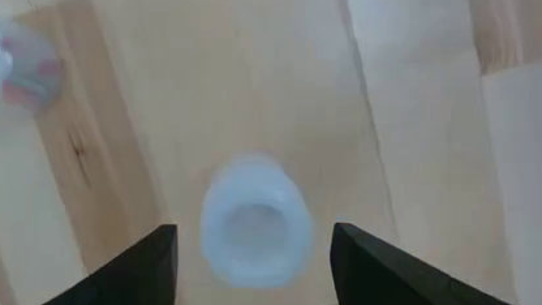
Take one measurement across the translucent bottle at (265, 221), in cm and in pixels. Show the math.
Physical span ≈ 3.2 cm
Endpoints: (201, 221), (312, 221)
Apparent span = 312 - 201 = 111 px
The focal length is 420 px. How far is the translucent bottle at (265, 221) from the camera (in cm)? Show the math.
Distance = focal length * physical span / apparent span = 420 * 3.2 / 111 = 12.1 cm
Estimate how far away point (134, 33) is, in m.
0.17
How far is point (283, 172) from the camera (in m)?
0.17
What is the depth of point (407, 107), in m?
0.17
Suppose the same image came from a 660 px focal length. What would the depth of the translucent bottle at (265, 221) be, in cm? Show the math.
Distance = focal length * physical span / apparent span = 660 * 3.2 / 111 = 19.0 cm
